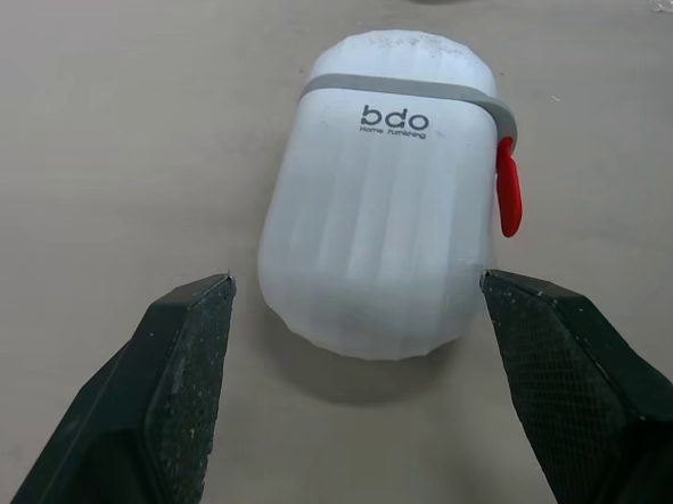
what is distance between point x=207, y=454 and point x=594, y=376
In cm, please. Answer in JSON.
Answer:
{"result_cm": 6.5}
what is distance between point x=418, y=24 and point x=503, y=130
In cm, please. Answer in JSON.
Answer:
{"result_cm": 10.6}
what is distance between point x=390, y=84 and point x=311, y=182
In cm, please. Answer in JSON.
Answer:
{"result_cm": 4.2}
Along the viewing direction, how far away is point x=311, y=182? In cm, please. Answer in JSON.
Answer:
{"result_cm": 12.1}
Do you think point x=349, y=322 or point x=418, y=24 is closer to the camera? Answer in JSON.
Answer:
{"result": "point x=349, y=322"}
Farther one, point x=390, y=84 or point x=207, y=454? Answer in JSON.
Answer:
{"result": "point x=390, y=84"}
